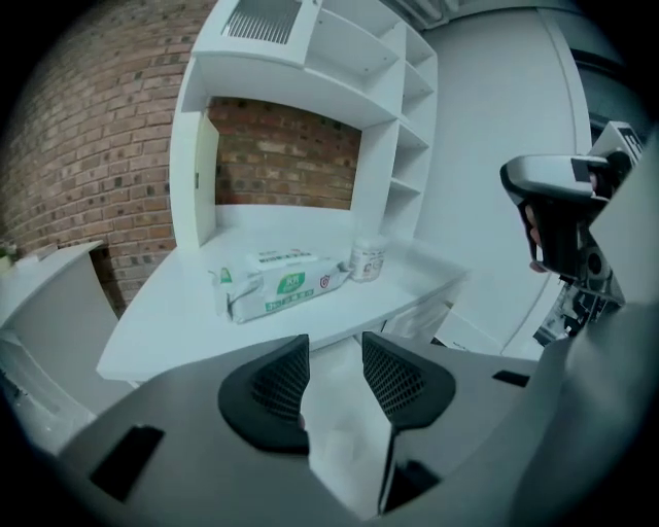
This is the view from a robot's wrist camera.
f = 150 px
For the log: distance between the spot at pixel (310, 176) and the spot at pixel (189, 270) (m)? About 0.646 metres
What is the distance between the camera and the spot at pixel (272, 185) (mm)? About 621 millimetres
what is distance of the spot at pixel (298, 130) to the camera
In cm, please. About 55.9 centimetres
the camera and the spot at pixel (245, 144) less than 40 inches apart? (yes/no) Yes
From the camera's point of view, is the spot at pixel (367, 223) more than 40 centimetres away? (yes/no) Yes
